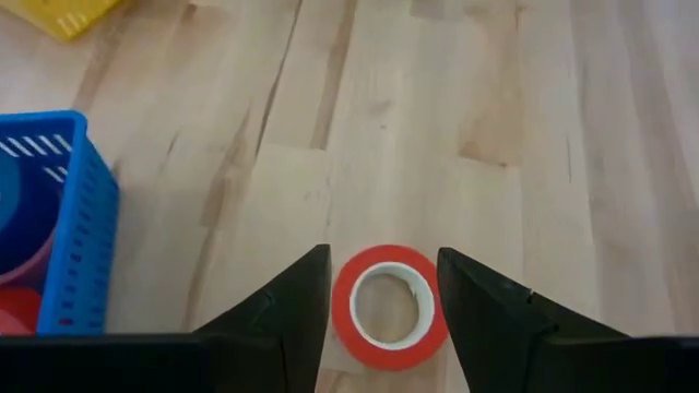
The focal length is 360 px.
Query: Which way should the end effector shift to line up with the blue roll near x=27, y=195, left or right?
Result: left
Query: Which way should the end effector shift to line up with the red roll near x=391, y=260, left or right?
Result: right
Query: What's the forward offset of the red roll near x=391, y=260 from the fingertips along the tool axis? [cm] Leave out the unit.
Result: 8.3
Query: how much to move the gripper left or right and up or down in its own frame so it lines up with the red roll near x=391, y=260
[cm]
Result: right 1.2 / down 4.7
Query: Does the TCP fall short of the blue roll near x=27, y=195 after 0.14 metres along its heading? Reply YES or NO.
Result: NO
